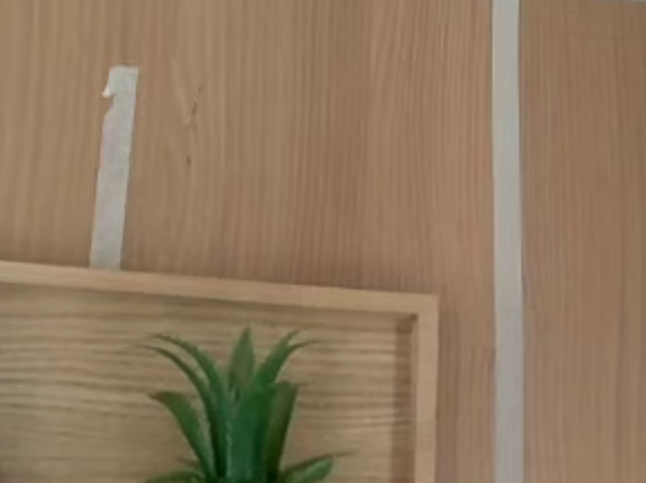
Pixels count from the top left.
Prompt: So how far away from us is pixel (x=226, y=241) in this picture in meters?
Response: 0.357 metres

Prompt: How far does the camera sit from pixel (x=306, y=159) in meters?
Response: 0.370 metres

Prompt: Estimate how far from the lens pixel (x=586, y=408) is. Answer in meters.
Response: 0.349 metres

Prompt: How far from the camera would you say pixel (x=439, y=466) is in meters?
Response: 0.338 metres

